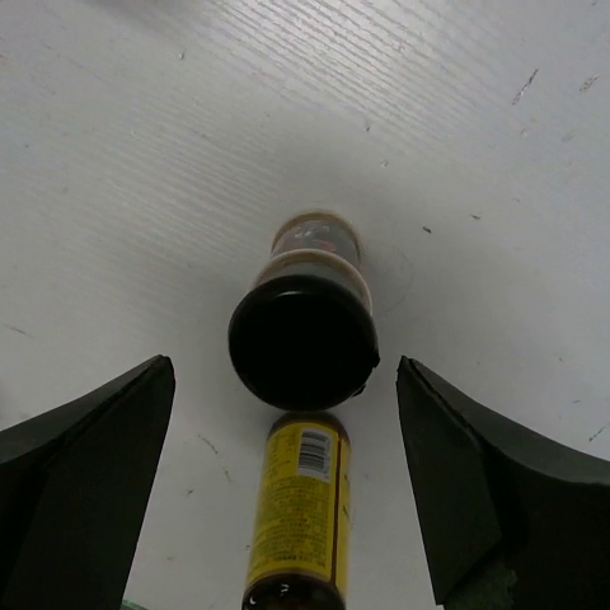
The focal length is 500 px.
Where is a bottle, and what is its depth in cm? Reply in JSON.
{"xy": [298, 562], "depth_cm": 17.3}
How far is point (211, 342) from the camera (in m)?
0.251
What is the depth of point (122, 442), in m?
0.108
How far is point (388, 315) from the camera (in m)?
0.240
